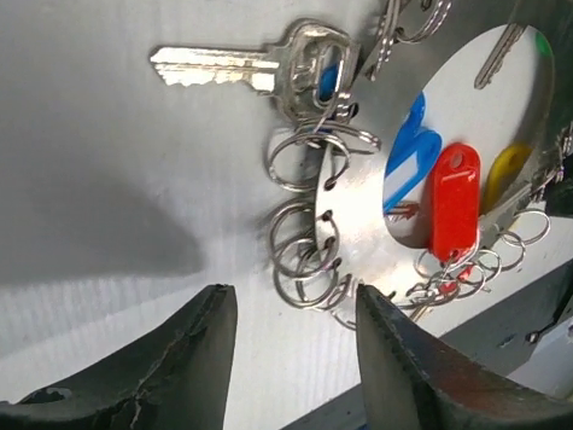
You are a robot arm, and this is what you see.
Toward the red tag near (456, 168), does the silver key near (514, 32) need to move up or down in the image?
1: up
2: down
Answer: 2
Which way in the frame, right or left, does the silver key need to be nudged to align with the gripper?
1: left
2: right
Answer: 1
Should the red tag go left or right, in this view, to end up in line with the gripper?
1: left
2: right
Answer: 1
